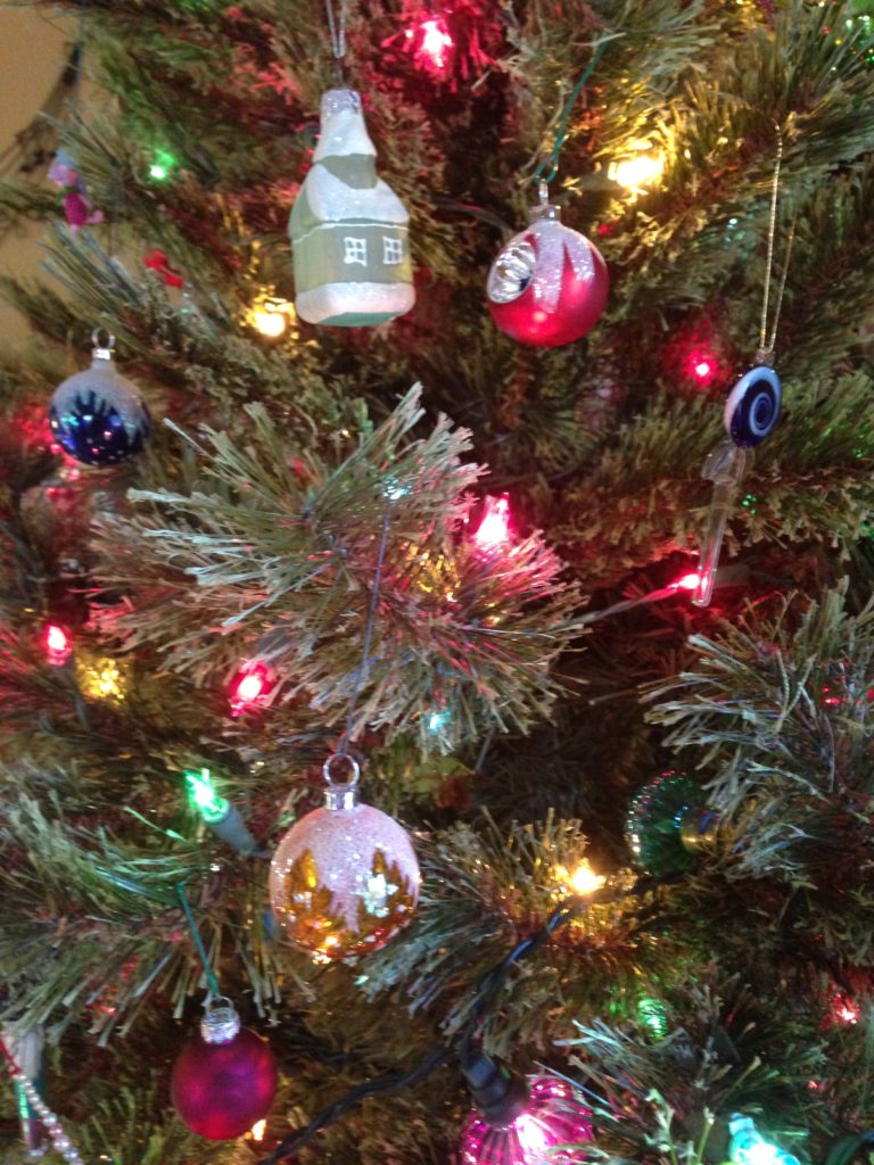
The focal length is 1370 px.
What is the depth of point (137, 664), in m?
0.613
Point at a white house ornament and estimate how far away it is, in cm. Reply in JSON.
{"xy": [349, 229], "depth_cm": 49.7}
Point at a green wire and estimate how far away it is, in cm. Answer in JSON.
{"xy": [567, 117], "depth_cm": 52.0}
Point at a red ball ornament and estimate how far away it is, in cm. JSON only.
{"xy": [547, 282], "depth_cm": 50.7}
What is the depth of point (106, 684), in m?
0.615
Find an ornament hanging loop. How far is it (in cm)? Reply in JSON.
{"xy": [769, 267], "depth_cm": 55.3}
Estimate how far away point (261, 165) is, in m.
0.596
